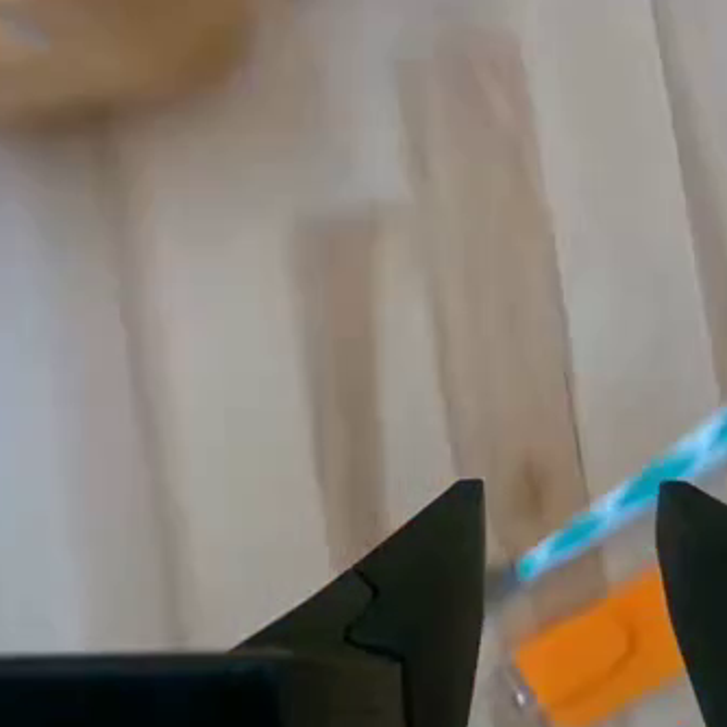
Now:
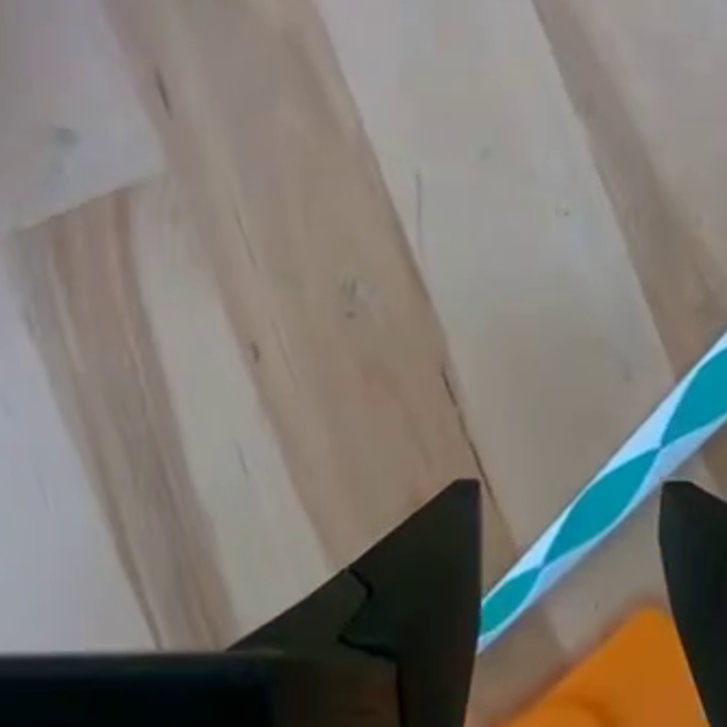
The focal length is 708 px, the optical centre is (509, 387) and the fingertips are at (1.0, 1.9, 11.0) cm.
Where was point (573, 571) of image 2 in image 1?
[626, 524]
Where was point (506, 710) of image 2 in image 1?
[563, 611]
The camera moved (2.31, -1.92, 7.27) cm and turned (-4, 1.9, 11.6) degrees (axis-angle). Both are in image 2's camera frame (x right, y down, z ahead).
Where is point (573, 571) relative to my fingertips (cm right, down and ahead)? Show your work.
Match in image 1: (626, 524)
Lens distortion: small
Without the rotation = (626, 524) rotated by (4, -1.9, -11.6) degrees = (621, 450)
Parallax in y = 450 − 571 = -121 px
Pixels from centre = 450 − 387 = 63 px
Depth = (focal length × move down − pixels from centre × move ahead) ÷ parallax = (708 × (-1.92) − 63 × 7.27) ÷ (-121) = (-1359.36 − 458.01) ÷ (-121) = -1817.37 ÷ (-121) = 15.0 cm
Right of the camera = (x − centre x) × depth ÷ focal length = (573 − 509) × 15.0 ÷ 708 = 1.4 cm
Down from the camera = (y − centre y) × depth ÷ focal length = (571 − 387) × 15.0 ÷ 708 = 3.9 cm
Offset = (right, down, depth) − fingertips = (1.4, 3.9, 15.0) − (1.0, 1.9, 11.0) = (0.4, 2.0, 4.0) cm
Is that point where the fingertips would close? no
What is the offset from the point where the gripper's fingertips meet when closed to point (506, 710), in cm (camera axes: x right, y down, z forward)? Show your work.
Match in image 1: (563, 611)
Lens distortion: small
Without the rotation = (563, 611) rotated by (4, -1.9, -11.6) degrees = (577, 545)
Parallax in y = 545 − 710 = -165 px
Pixels from centre = 545 − 387 = 158 px
Depth = (focal length × move down − pixels from centre × move ahead) ÷ parallax = (708 × (-1.92) − 158 × 7.27) ÷ (-165) = (-1359.36 − 1148.66) ÷ (-165) = -2508.02 ÷ (-165) = 15.2 cm
Right of the camera = (x − centre x) × depth ÷ focal length = (506 − 509) × 15.2 ÷ 708 = -0.1 cm
Down from the camera = (y − centre y) × depth ÷ focal length = (710 − 387) × 15.2 ÷ 708 = 6.9 cm
Offset = (right, down, depth) − fingertips = (-0.1, 6.9, 15.2) − (1.0, 1.9, 11.0) = (-1.1, 5.0, 4.2) cm
Is that point where the fingertips would close? no
